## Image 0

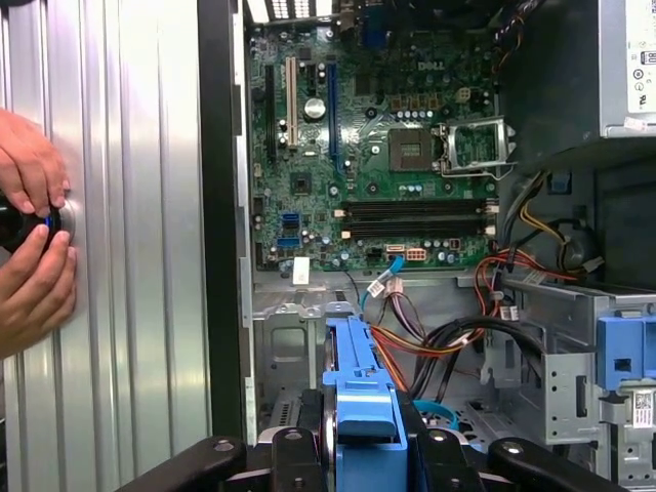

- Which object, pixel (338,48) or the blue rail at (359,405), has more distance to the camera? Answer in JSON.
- {"result": "pixel (338,48)"}
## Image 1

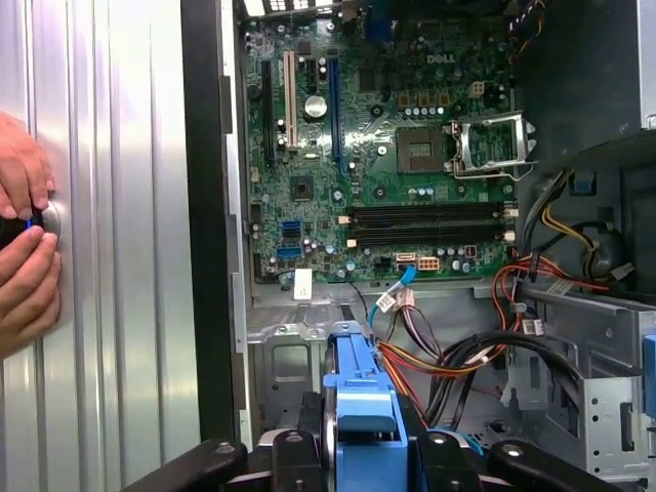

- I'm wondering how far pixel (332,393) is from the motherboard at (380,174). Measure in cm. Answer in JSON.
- {"result_cm": 26.5}
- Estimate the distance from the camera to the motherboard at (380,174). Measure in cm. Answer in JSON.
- {"result_cm": 37.2}
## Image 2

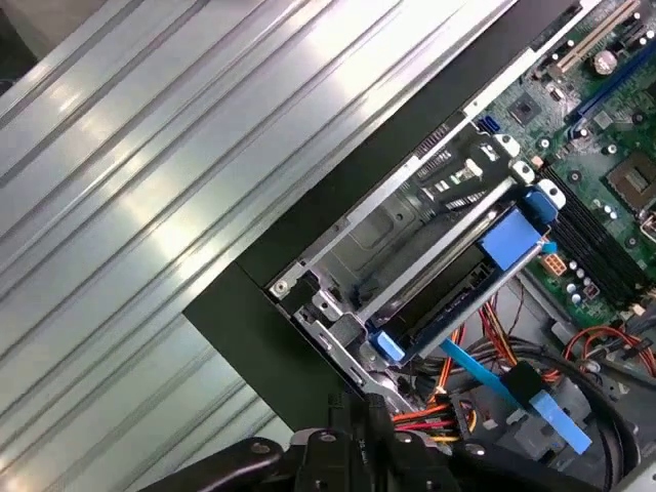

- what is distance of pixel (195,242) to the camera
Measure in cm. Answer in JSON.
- {"result_cm": 36.5}
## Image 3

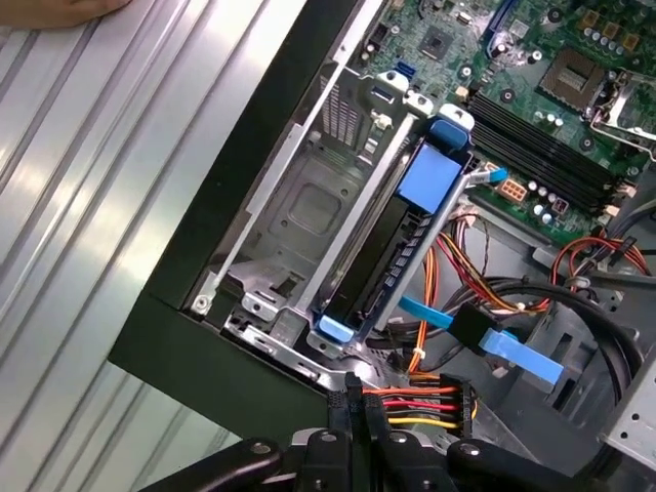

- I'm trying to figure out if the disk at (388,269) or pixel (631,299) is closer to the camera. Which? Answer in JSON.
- {"result": "disk at (388,269)"}
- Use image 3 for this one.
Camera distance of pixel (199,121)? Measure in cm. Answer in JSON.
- {"result_cm": 34.8}
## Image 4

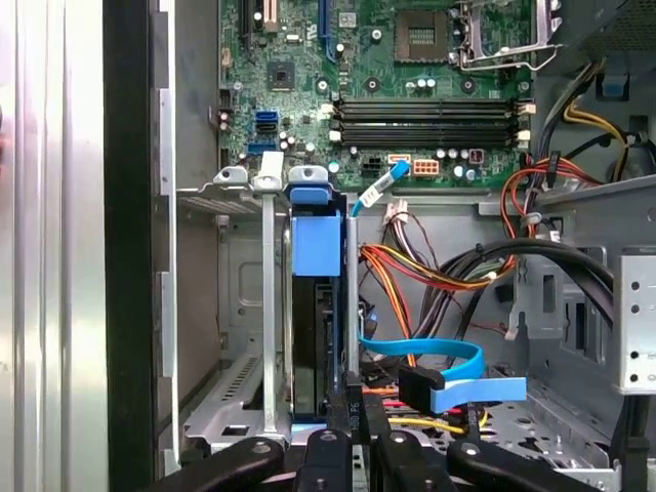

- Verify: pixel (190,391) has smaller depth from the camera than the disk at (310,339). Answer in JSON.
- {"result": false}
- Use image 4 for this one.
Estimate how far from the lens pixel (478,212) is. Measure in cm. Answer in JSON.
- {"result_cm": 32.8}
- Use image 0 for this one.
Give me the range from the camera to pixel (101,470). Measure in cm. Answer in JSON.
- {"result_cm": 42.9}
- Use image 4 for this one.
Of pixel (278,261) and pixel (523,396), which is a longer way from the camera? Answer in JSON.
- {"result": "pixel (278,261)"}
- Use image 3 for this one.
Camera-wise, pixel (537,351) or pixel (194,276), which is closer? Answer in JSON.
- {"result": "pixel (194,276)"}
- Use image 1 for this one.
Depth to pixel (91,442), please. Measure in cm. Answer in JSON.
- {"result_cm": 39.3}
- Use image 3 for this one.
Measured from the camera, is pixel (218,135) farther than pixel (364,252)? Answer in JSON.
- {"result": true}
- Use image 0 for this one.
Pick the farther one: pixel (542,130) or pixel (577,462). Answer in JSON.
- {"result": "pixel (542,130)"}
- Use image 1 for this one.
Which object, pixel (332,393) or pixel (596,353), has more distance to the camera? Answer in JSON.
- {"result": "pixel (596,353)"}
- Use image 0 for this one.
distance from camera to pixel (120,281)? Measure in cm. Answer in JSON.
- {"result_cm": 42.4}
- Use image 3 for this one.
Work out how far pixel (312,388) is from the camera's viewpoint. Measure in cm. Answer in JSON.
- {"result_cm": 17.7}
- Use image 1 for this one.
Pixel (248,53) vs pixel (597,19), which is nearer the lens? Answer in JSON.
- {"result": "pixel (597,19)"}
